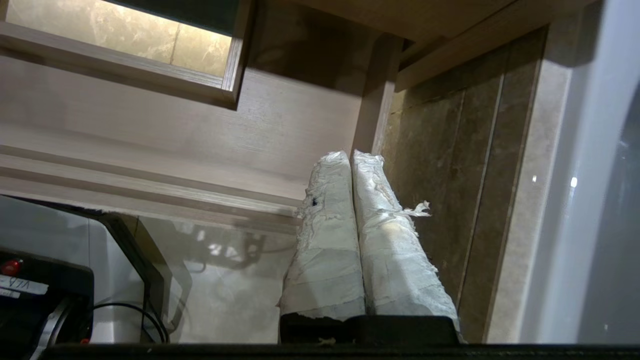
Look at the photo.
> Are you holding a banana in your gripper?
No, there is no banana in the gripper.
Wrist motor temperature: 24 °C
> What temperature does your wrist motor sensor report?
My wrist motor sensor reports 24 °C.
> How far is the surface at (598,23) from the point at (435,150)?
260 mm
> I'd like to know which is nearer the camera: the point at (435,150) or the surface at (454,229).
the surface at (454,229)
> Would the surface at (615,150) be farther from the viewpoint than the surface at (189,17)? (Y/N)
N
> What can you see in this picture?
Two gripper fingers wrapped in worn, whitish tape reach over pale wooden panels, with brown tile-like surfaces, a smooth white edge on the right and some black and white equipment at the lower left.
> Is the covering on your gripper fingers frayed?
Yes, it's frayed.
